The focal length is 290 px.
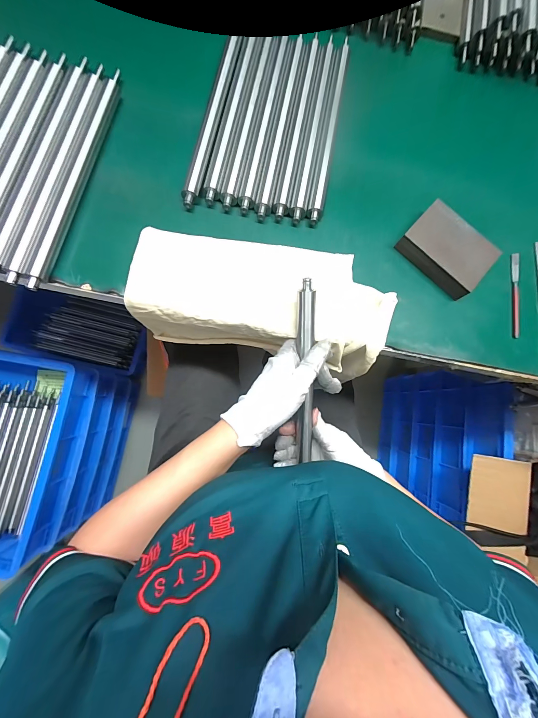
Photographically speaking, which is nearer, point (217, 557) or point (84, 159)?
point (217, 557)

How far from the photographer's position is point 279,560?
185 mm

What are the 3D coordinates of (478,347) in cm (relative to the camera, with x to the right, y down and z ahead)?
(24.3, -1.4, 34.3)

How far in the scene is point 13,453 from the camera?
59.9 cm

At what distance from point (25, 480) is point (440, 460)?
944mm

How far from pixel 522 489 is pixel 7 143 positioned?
34.33 inches

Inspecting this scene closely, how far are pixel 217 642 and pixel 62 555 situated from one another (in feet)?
0.605

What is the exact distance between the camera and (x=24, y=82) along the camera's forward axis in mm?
320

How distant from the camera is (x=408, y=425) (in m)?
0.893

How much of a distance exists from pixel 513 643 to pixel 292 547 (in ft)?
0.370

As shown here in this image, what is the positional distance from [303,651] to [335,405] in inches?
15.80

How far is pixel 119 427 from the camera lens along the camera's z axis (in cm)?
88.9

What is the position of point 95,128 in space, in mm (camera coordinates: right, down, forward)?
(-195, -259, 331)

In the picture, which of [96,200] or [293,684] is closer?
[293,684]

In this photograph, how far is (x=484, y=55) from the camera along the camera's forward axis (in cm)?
40.0

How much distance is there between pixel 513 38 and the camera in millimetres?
382

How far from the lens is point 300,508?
218mm

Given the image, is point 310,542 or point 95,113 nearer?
point 310,542

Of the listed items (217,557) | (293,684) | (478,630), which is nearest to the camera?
(293,684)

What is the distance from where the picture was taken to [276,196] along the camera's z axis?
334 mm

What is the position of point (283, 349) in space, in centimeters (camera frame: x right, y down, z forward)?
(1.6, -1.0, 31.4)

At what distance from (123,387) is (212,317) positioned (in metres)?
0.657

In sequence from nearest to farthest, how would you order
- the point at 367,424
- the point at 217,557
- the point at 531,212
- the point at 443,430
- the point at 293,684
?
the point at 293,684 → the point at 217,557 → the point at 531,212 → the point at 443,430 → the point at 367,424
